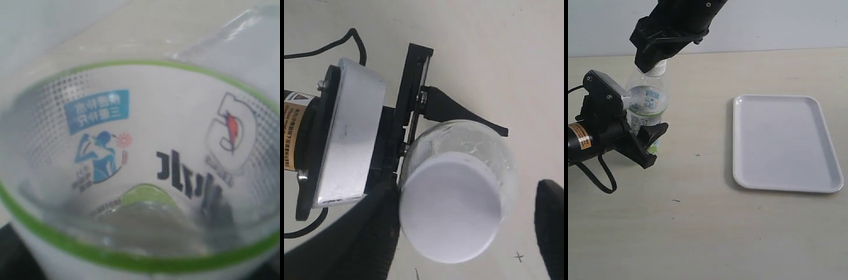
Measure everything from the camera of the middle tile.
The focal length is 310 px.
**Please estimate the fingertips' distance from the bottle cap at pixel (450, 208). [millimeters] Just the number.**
8

